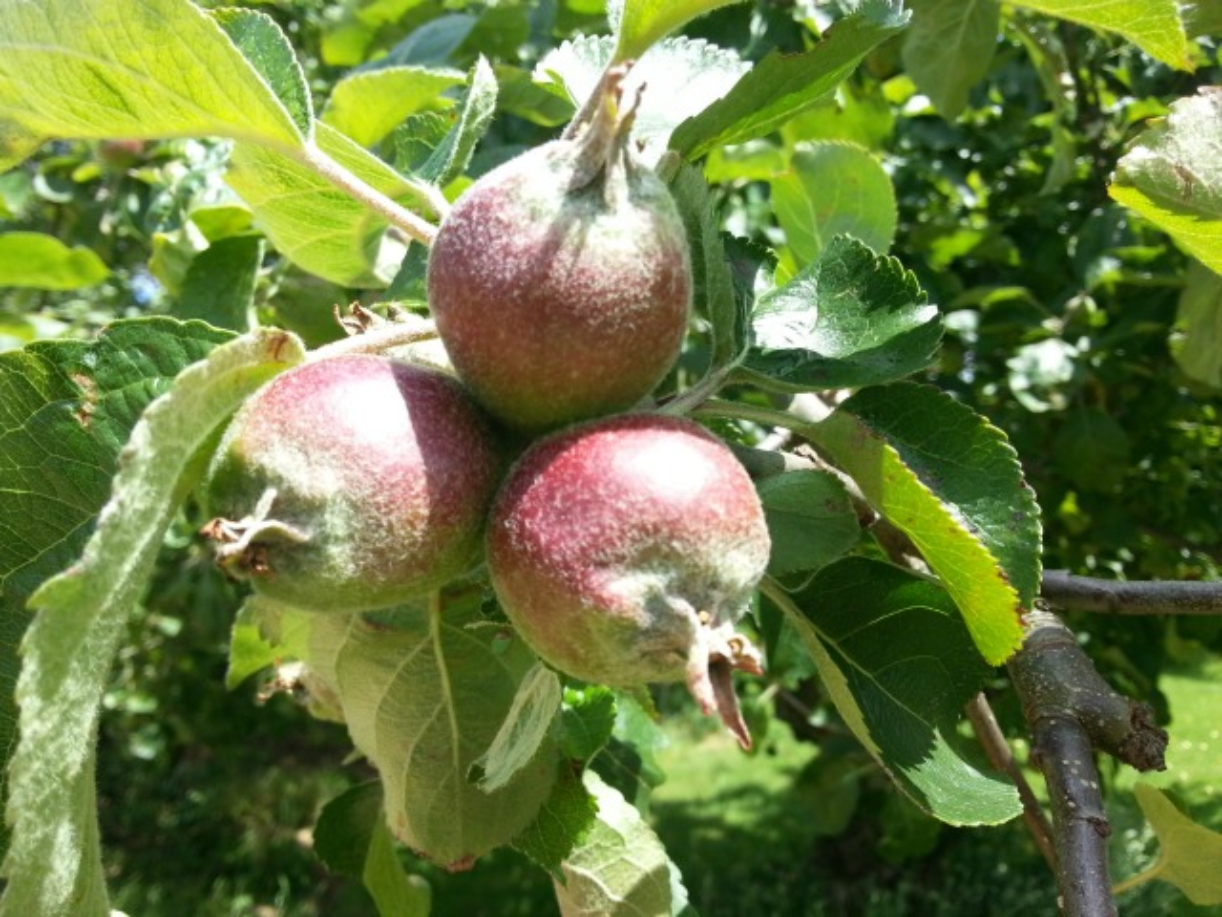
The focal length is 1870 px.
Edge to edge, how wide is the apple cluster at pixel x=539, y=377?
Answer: about 5.8 cm
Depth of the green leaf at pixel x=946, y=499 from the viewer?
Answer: about 25.3 cm
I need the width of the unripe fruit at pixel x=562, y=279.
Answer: about 3.1 cm
